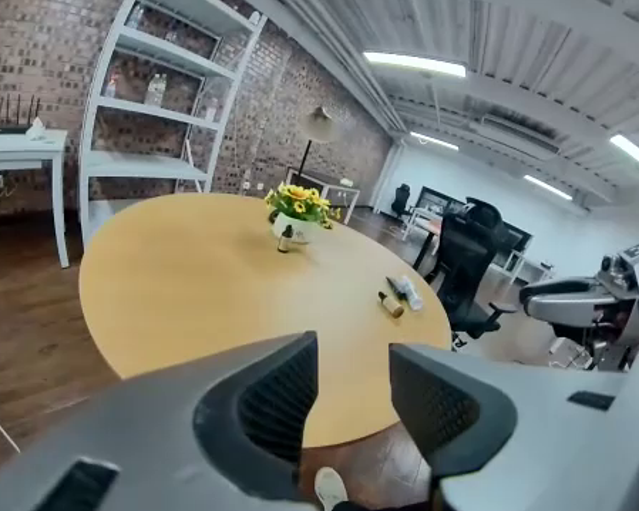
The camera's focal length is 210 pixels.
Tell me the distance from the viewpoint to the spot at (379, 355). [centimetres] About 37.5 centimetres.
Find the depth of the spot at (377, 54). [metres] 1.706 metres, roughly.
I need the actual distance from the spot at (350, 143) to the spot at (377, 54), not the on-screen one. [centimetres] roughly 243.3 centimetres
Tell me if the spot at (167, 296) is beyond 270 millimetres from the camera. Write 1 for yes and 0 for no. 1
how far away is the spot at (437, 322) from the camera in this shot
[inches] Estimated at 20.5 inches.
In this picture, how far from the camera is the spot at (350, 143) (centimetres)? That's 413.1 centimetres.
